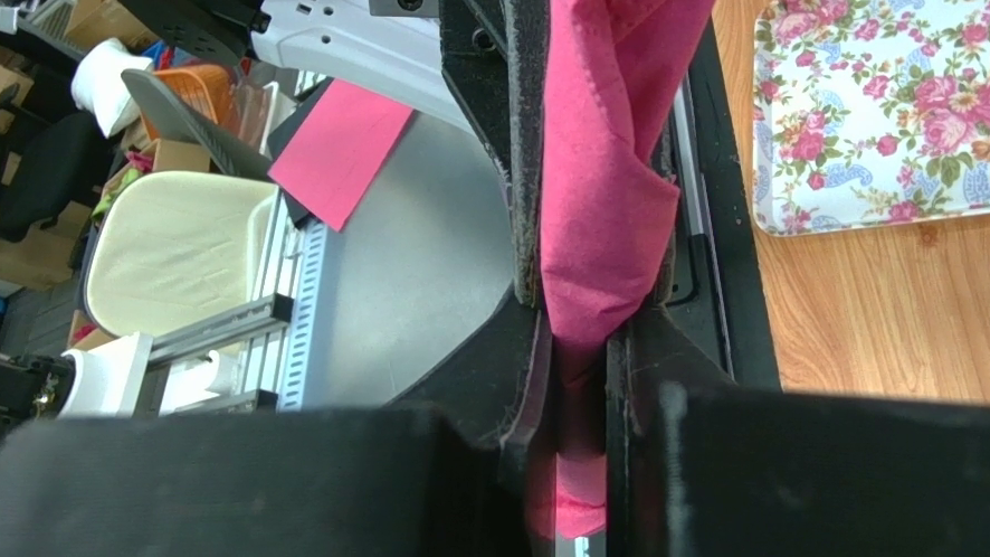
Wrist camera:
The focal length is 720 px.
Query: Could you work out how far sideways the hand needs to shift to line up with the napkin seen at x=629, y=9? Report lengths in centimetres. Answer in a sentence.
Result: My estimate is 0.7 cm to the right.
Query: Looking at this photo, what's the depth of the napkin seen at x=629, y=9? Report lengths in centimetres. Tell me briefly.
Result: Looks like 9.8 cm.
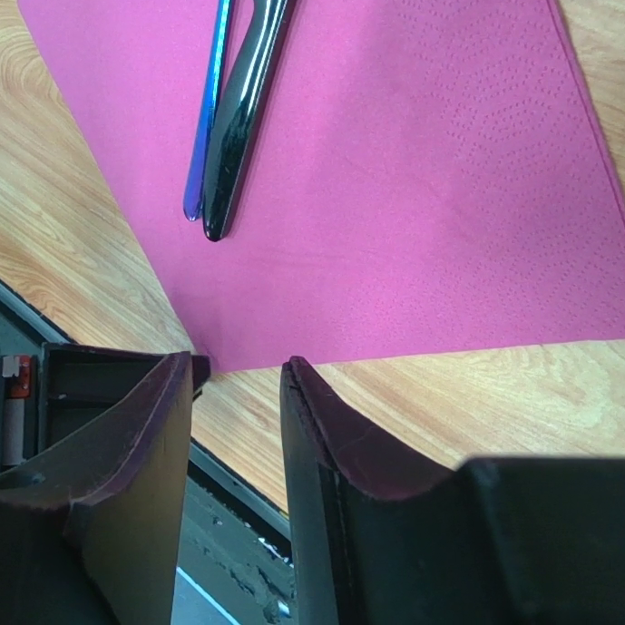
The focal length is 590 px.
Query: Could you work out how far sideways the hand needs to shift to line up with the black-handled utensils? Report lengths in centimetres. Answer in a sentence.
Result: My estimate is 0.3 cm to the right.
Query: Looking at this photo, what's the depth of the magenta paper napkin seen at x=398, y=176? Report lengths in centimetres. Tell me briefly.
Result: Looks like 18.6 cm.
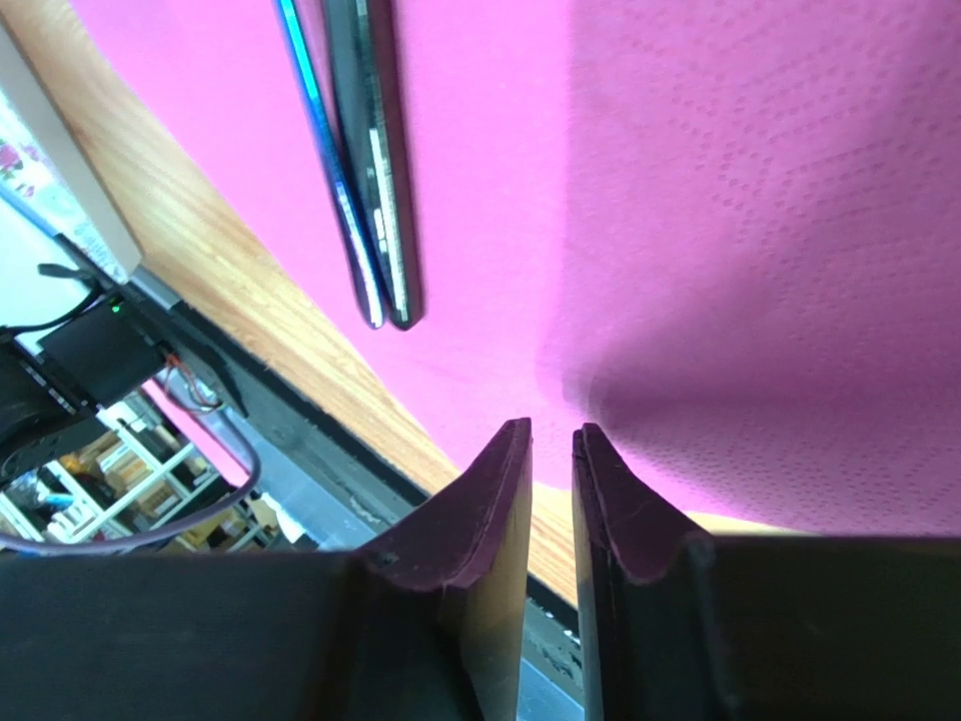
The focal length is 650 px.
Query: Could you work out how far sideways the hand needs to shift to line up with the napkin seen at x=792, y=226? Report lengths in centimetres. Answer in a sentence.
Result: My estimate is 3.2 cm to the right.
Query: Looking at this photo, what's the depth of the napkin seen at x=792, y=226? Report lengths in centimetres. Tell me briefly.
Result: Looks like 8.4 cm.
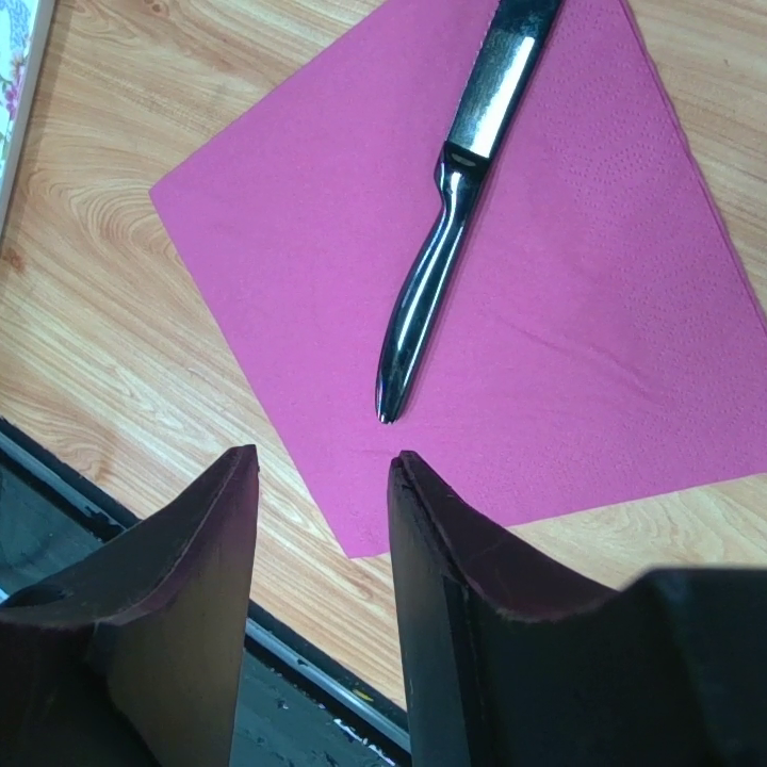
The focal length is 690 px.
Query: Could you work out how far sideways the hand needs to shift to line up with the napkin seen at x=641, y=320? Report lengths in centimetres. Answer in a sentence.
Result: My estimate is 11.0 cm to the right.
Query: Looking at this photo, what's the depth of the knife? Report lengths in centimetres. Tell me briefly.
Result: Looks like 24.6 cm.
